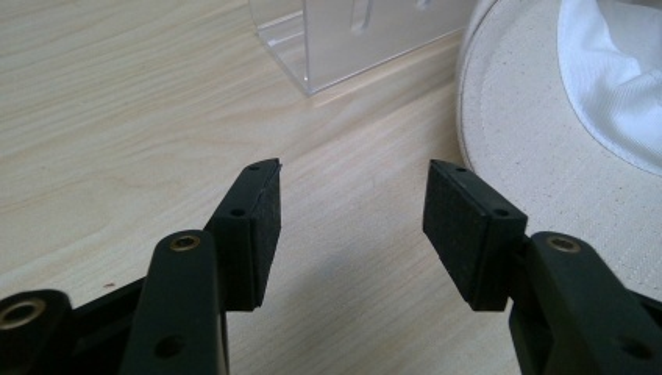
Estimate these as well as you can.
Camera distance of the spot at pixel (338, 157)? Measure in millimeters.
approximately 161 millimeters
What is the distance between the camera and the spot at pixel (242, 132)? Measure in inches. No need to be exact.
approximately 7 inches
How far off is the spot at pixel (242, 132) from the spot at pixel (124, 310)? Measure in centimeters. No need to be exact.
approximately 12 centimeters
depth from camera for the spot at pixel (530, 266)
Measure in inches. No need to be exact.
approximately 3 inches
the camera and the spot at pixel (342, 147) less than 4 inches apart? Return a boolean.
false
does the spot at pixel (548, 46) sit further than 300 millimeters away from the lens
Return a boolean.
false
